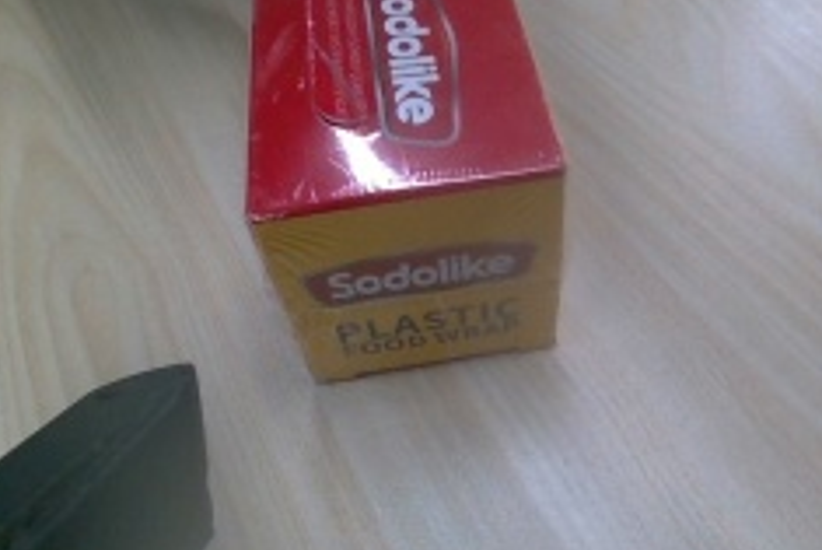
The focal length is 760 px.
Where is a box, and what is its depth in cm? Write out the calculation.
Position in the image: (404, 148)
Opposite edges: (250, 152), (561, 152)
Size in pixels = 561 - 250 = 311 px
True size ≈ 5.1 cm
Distance = focal length * true size / size in pixels = 760 * 5.1 / 311 = 12.5 cm
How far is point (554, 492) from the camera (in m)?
0.143
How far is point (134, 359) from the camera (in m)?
0.162
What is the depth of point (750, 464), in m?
0.145
